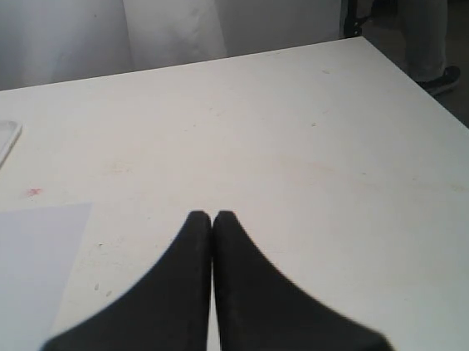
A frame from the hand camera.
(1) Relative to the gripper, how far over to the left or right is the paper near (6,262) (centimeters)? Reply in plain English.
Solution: The lateral move that lines the hand up with the paper near (6,262) is 17.2 cm left.
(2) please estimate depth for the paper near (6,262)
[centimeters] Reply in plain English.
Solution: The range from the camera to the paper near (6,262) is 35.7 cm.
